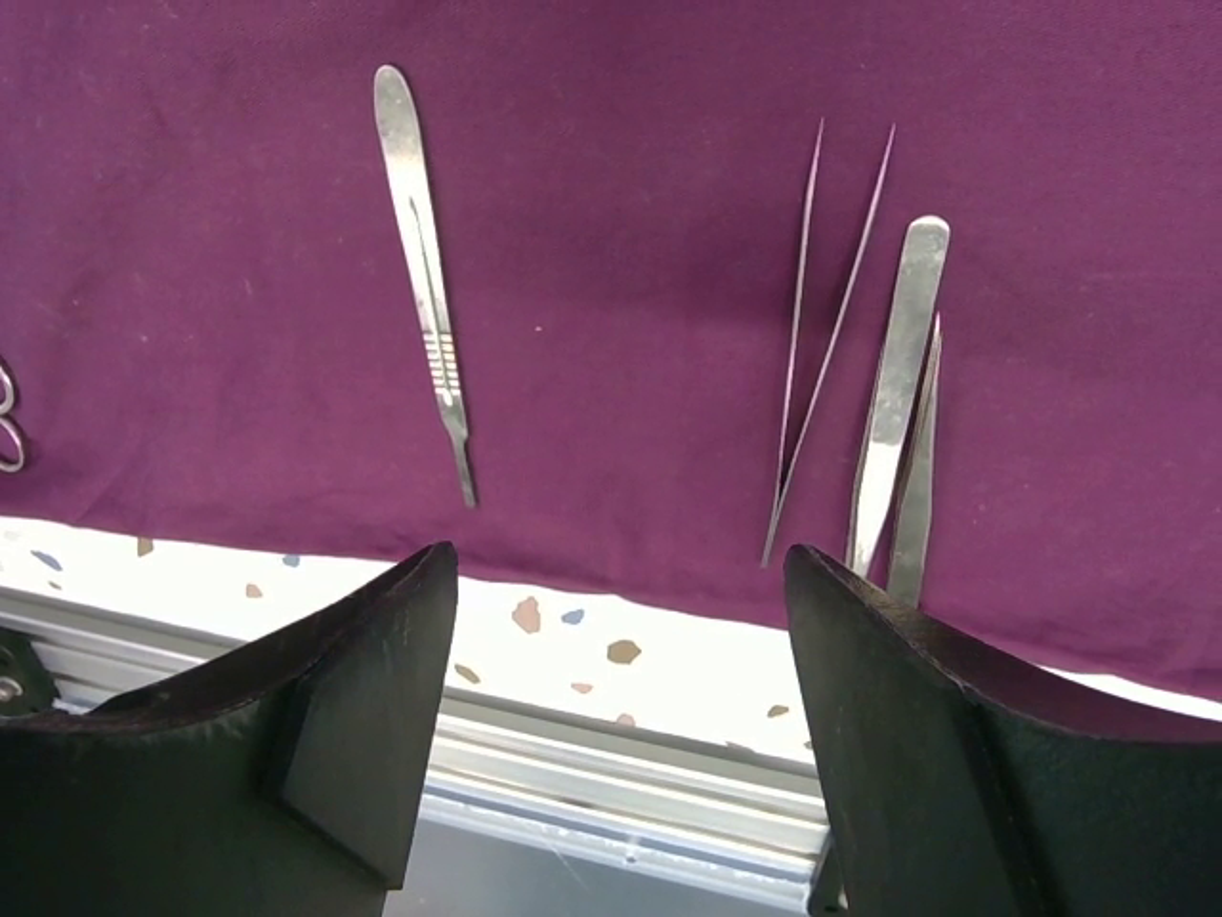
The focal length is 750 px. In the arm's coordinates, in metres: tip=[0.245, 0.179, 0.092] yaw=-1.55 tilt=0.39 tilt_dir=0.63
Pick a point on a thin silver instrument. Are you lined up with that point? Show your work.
Thin silver instrument: pixel (392, 96)
Where the gripper would land: (687, 387)
Offset right in the image ≈ -0.078 m
Offset up in the image ≈ 0.075 m
Image right, in the arm's axes = (cos(yaw), sin(yaw)) = (cos(-1.55), sin(-1.55)) = (0.021, -1.000)
Image up, in the arm's axes = (-sin(yaw), cos(yaw)) = (1.000, 0.021)
Move = offset right · image right + offset up · image up = -0.078 · (0.021, -1.000) + 0.075 · (1.000, 0.021) = (0.073, 0.080) m
New position = tip + move = (0.245, 0.179) + (0.073, 0.080) = (0.318, 0.259) m
Distance to move = √(0.073² + 0.080²) = 0.108 m
Lined up (within 0.02 m)? 0.108 ≥ 0.02, so no
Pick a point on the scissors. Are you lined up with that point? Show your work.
Scissors: pixel (10, 428)
Where the gripper would land: (687, 387)
Offset right in the image ≈ -0.263 m
Offset up in the image ≈ -0.045 m
Image right, in the arm's axes = (cos(yaw), sin(yaw)) = (cos(-1.55), sin(-1.55)) = (0.021, -1.000)
Image up, in the arm's axes = (-sin(yaw), cos(yaw)) = (1.000, 0.021)
Move = offset right · image right + offset up · image up = -0.263 · (0.021, -1.000) + (-0.045) · (1.000, 0.021) = (-0.051, 0.262) m
New position = tip + move = (0.245, 0.179) + (-0.051, 0.262) = (0.194, 0.441) m
Distance to move = √((-0.051)² + 0.262²) = 0.267 m
Lined up (within 0.02 m)? 0.267 ≥ 0.02, so no
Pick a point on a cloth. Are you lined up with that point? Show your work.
Cloth: pixel (210, 344)
Where the gripper would land: (687, 387)
Offset right in the image ≈ -0.159 m
Offset up in the image ≈ -0.002 m
Image right, in the arm's axes = (cos(yaw), sin(yaw)) = (cos(-1.55), sin(-1.55)) = (0.021, -1.000)
Image up, in the arm's axes = (-sin(yaw), cos(yaw)) = (1.000, 0.021)
Move = offset right · image right + offset up · image up = -0.159 · (0.021, -1.000) + (-0.002) · (1.000, 0.021) = (-0.005, 0.159) m
New position = tip + move = (0.245, 0.179) + (-0.005, 0.159) = (0.240, 0.338) m
Distance to move = √((-0.005)² + 0.159²) = 0.159 m
Lined up (within 0.02 m)? 0.159 ≥ 0.02, so no
